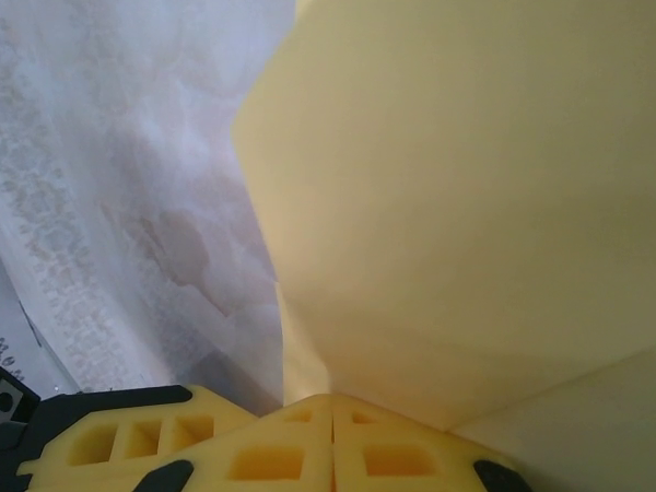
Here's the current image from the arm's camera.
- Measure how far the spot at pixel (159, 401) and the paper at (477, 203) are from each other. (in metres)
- 0.103 metres
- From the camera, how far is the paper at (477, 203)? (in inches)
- 2.1 inches
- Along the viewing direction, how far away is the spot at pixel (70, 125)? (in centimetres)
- 15.2 centimetres
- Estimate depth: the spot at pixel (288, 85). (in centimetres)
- 6.9 centimetres
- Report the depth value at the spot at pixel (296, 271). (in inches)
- 3.4 inches
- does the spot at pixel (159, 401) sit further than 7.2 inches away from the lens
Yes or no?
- No
